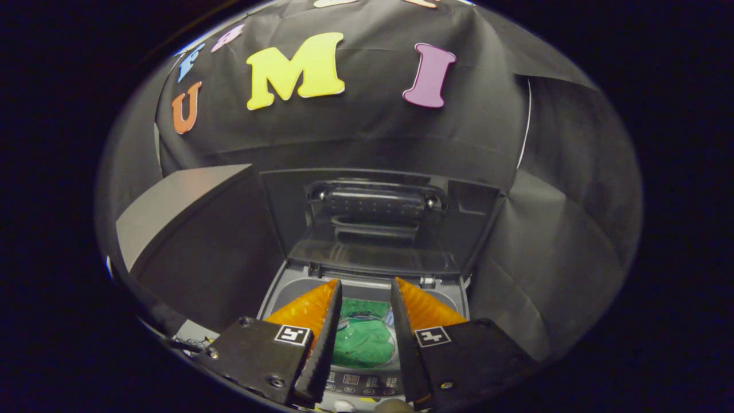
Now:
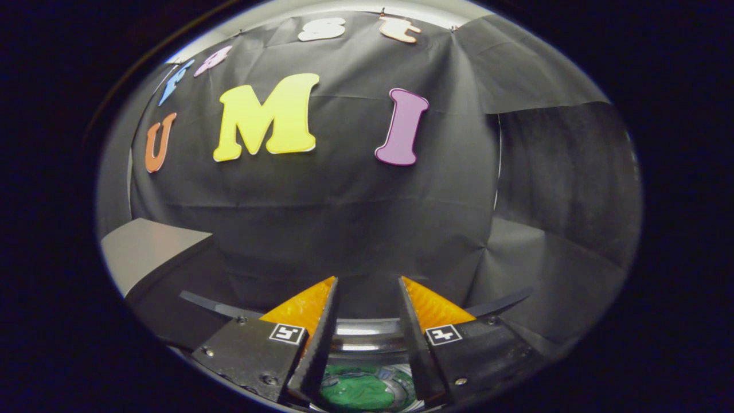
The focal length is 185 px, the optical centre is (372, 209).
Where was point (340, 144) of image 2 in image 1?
[368, 88]
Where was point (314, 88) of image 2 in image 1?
[339, 43]
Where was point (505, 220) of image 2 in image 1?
[529, 174]
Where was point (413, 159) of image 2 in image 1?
[441, 103]
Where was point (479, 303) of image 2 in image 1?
[495, 253]
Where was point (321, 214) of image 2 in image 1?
[352, 150]
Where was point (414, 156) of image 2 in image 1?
[442, 100]
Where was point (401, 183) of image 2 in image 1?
[428, 124]
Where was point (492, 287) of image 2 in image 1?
[508, 239]
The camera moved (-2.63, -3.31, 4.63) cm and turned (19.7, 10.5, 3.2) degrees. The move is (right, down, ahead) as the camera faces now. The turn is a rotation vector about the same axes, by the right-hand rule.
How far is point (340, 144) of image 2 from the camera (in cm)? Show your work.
Same point in image 1: (368, 88)
Lens distortion: too large to triangulate
Estimated depth ≈ 52.3 cm
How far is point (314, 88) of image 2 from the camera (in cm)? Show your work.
Same point in image 1: (339, 43)
Lens distortion: too large to triangulate
Estimated depth ≈ 42.7 cm
